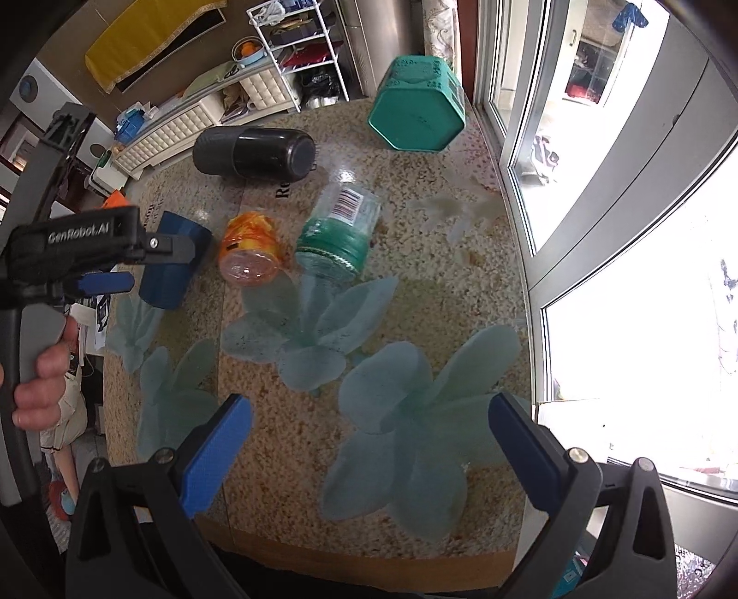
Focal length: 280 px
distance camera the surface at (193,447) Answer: Around 7.0 centimetres.
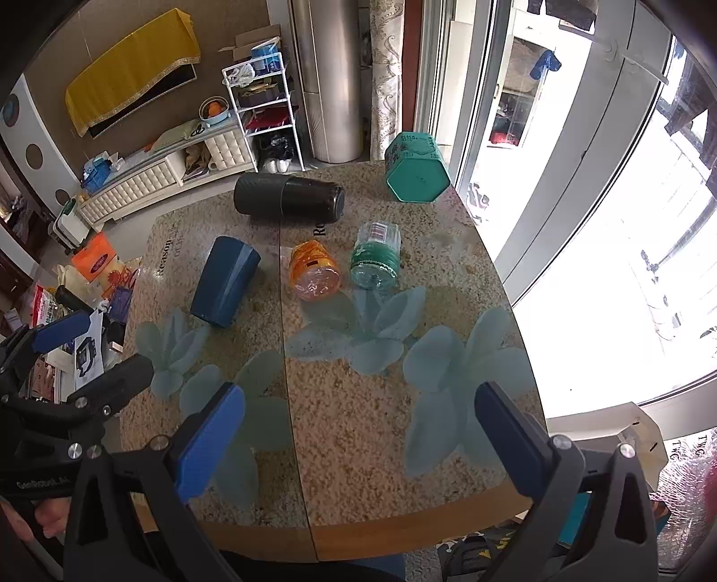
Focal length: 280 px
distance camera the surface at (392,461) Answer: Around 28.8 centimetres.
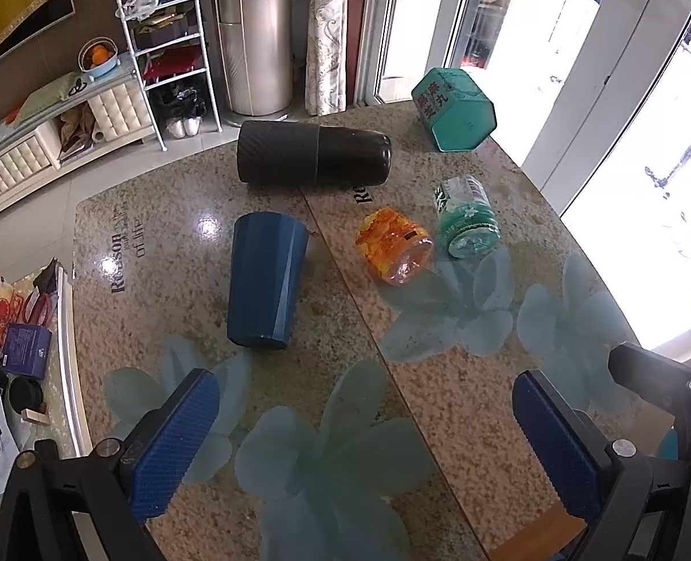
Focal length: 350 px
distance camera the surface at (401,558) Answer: Around 24.7 centimetres.
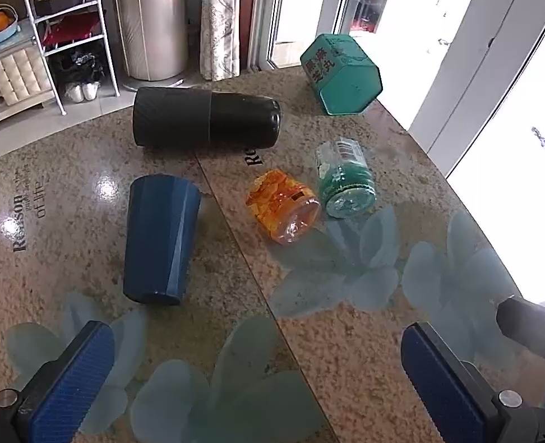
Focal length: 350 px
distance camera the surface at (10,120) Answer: Around 142.3 centimetres.
